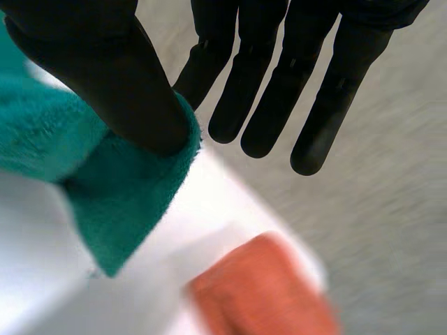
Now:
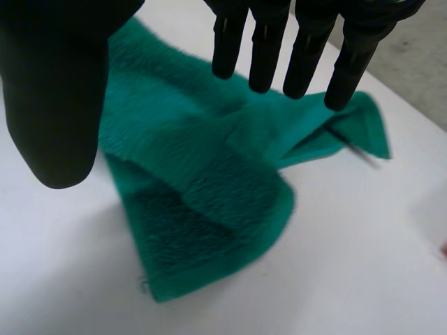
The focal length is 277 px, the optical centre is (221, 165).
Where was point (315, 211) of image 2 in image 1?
[70, 252]
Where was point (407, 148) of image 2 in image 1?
[206, 194]
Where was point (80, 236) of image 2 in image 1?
out of view
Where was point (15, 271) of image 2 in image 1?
out of view
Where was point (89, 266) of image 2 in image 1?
out of view
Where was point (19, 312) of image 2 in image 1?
out of view
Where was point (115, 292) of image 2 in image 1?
out of view
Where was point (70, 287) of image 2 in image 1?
out of view
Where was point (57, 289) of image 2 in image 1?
out of view
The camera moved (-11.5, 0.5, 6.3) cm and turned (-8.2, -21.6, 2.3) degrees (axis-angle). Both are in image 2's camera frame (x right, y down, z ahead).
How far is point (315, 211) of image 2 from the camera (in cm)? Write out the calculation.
Match in image 1: (70, 252)
Lens distortion: small
With the camera's turn undone = (70, 252) rotated by (8.2, 21.6, -2.3) degrees = (192, 206)
Parallax in x = 192 - 315 = -123 px
Pixels from centre = 192 - 221 = -29 px
Depth = (focal length × move right - pixels from centre × move ahead) / parallax = (277 × (-11.5) - (-29) × 6.3) / (-123) = (-3185.5 - (-182.7)) / (-123) = -3002.8 / (-123) = 24.4 cm
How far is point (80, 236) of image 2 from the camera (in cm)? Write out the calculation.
Match in image 1: out of view, so can't triangulate
Estimated depth ≈ 16.3 cm
